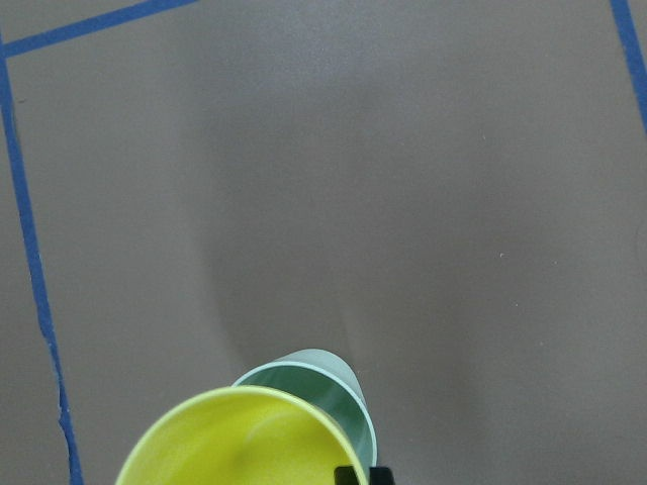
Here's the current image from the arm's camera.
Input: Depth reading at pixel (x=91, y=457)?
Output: 31.1 cm
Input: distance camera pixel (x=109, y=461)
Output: 31.0 cm
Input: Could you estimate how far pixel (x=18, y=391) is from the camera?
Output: 31.8 cm
